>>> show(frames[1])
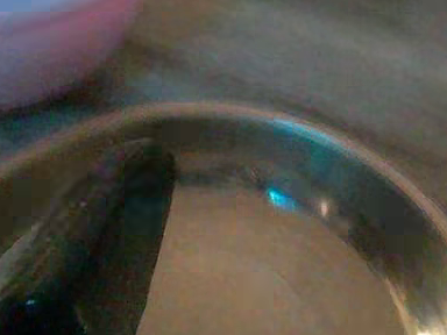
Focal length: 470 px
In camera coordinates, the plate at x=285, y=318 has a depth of 5 in.
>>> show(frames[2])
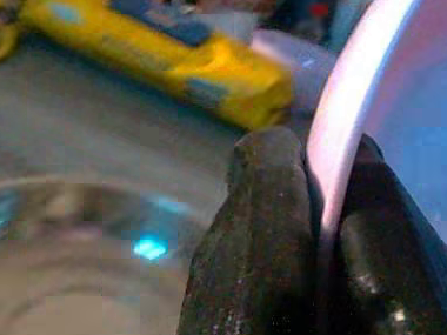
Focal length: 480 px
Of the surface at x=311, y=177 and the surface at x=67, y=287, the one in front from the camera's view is the surface at x=311, y=177.
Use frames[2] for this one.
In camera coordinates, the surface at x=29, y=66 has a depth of 15 in.
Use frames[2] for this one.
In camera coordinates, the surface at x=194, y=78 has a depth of 15 in.
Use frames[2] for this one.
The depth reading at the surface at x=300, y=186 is 3 in.
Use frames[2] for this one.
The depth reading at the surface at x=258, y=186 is 3 in.
